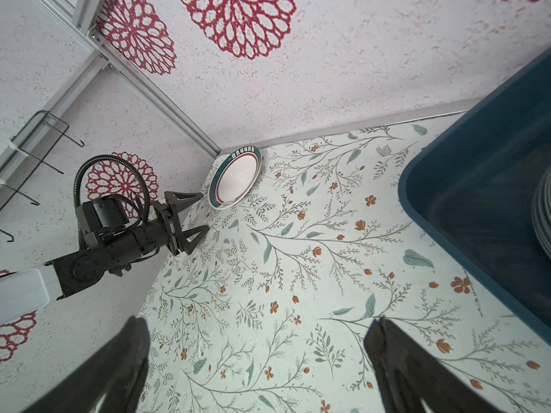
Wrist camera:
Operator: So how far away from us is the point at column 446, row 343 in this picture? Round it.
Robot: 24 centimeters
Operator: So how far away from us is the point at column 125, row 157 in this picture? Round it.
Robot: 59 centimeters
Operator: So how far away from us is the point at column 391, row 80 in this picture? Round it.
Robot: 39 centimeters
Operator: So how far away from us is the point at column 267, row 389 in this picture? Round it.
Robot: 31 centimeters
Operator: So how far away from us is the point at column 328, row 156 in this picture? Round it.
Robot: 45 centimeters
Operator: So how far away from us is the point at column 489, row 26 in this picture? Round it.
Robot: 29 centimeters
